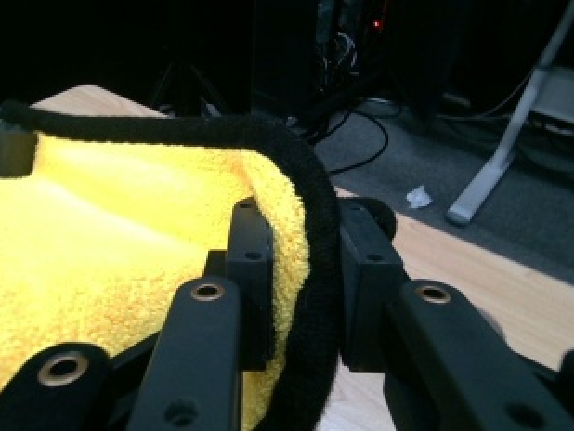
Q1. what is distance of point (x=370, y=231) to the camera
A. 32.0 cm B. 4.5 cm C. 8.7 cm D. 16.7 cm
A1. C.

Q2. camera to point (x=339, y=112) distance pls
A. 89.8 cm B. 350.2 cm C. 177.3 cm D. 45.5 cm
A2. C.

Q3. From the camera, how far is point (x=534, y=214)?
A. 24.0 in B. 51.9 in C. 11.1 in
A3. B.

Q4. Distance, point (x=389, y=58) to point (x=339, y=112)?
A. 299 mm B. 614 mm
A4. A.

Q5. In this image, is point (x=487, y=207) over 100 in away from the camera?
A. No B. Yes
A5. A.

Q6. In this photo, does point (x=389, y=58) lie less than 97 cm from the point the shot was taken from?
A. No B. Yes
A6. A.

